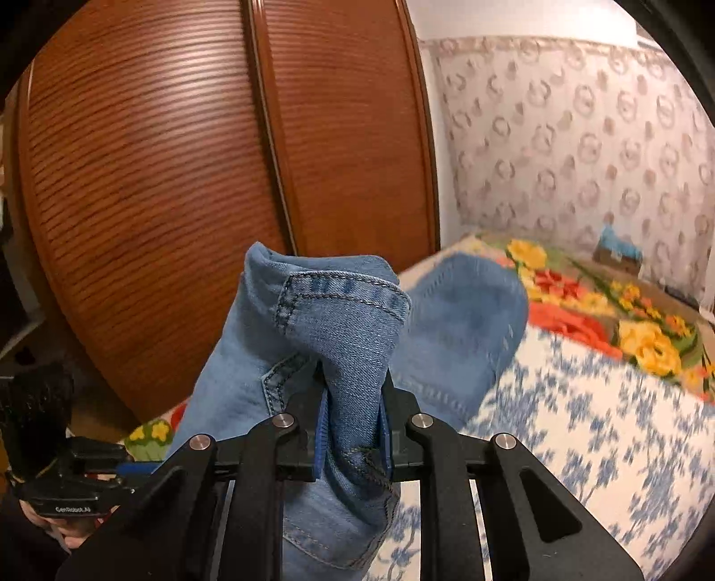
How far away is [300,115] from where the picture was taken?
25.85 inches

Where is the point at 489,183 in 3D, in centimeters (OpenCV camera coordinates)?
(104.5, -84.2, 173.6)

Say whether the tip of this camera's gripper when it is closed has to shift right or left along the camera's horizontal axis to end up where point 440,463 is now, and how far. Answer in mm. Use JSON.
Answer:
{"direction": "right", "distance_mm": 23}

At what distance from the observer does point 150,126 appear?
0.437 m

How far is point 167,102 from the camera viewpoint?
43.8 centimetres

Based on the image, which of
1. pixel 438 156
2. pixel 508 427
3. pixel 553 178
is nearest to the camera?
pixel 508 427

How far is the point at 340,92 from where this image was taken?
706mm

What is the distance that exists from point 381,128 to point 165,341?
3.253 ft

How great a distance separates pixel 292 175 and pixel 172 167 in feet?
1.097

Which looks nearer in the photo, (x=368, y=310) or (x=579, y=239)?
(x=368, y=310)

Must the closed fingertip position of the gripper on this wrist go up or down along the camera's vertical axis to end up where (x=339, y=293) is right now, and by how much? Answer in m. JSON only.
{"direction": "up", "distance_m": 0.037}

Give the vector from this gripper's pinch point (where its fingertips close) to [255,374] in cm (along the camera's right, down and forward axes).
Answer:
(-5.2, 0.6, 1.0)

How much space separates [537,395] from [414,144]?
1.069m

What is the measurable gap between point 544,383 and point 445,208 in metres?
2.157

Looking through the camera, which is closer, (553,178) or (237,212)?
(237,212)

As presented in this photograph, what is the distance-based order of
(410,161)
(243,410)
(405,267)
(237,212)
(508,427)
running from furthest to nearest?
(405,267)
(410,161)
(237,212)
(508,427)
(243,410)

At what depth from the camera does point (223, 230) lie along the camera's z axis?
67.0cm

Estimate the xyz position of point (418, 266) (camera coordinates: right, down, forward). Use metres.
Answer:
(0.273, -0.117, 1.065)

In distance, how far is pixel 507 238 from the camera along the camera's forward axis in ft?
3.969

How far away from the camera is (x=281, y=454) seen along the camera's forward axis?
2.70 inches

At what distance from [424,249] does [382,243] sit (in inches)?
11.78

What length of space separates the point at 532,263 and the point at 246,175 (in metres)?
1.137

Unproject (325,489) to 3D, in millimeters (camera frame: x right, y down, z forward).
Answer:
(-9, 77, 90)

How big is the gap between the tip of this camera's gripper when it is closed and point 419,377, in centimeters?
14.1

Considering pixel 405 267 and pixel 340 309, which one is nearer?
pixel 340 309

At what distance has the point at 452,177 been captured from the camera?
1948 millimetres

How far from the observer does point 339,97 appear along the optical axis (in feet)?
2.333
